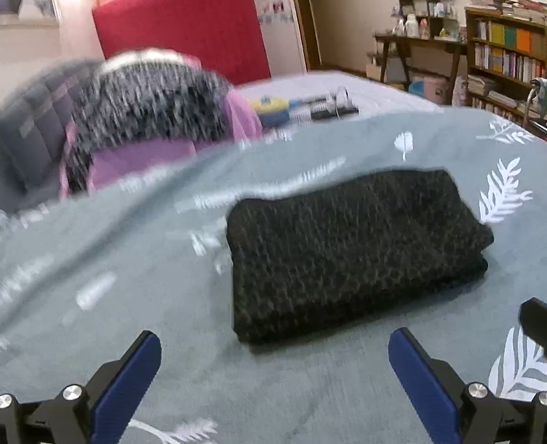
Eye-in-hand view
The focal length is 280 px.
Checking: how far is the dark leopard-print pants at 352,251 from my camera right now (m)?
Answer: Approximately 0.288 m.
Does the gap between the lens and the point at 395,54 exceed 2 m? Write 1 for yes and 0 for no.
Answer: 1
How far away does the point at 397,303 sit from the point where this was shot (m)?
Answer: Approximately 0.261 m.
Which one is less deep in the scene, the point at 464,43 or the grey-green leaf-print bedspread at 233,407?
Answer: The grey-green leaf-print bedspread at 233,407.
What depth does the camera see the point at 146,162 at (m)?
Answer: Approximately 0.861 m.
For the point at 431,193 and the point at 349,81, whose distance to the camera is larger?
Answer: The point at 349,81.
